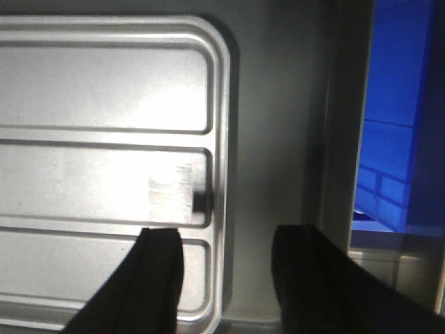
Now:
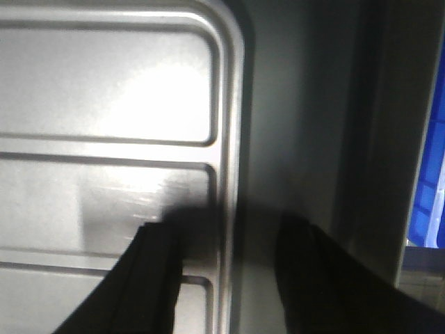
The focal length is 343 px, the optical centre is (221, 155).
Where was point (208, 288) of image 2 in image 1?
[206, 248]
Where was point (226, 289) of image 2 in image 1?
[221, 249]
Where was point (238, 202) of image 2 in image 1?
[229, 179]
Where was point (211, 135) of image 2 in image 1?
[208, 125]
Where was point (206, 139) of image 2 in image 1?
[204, 128]
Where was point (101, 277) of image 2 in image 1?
[123, 240]
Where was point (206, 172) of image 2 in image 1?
[205, 154]
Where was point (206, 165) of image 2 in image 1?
[204, 149]
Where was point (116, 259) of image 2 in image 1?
[134, 225]
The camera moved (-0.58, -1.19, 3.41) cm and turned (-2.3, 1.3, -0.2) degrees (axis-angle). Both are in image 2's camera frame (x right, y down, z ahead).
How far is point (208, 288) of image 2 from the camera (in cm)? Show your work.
Same point in image 1: (206, 248)
Lens distortion: small
Without the rotation = (206, 248) rotated by (2.3, -1.3, 0.2) degrees = (198, 233)
Parallax in y = 233 - 288 = -55 px
Pixels from centre = 233 - 155 = 78 px
Depth = (focal length × move down - pixels from centre × move ahead) / parallax = (343 × (-1.19) - 78 × 3.41) / (-55) = (-408.17 - 265.98) / (-55) = -674.15 / (-55) = 12.3 cm
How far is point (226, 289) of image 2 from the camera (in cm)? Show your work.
Same point in image 1: (221, 249)
Lens distortion: small
Without the rotation = (221, 249) rotated by (2.3, -1.3, 0.2) degrees = (213, 234)
Parallax in y = 234 - 289 = -55 px
Pixels from centre = 234 - 155 = 79 px
Depth = (focal length × move down - pixels from centre × move ahead) / parallax = (343 × (-1.19) - 79 × 3.41) / (-55) = (-408.17 - 269.39) / (-55) = -677.56 / (-55) = 12.3 cm
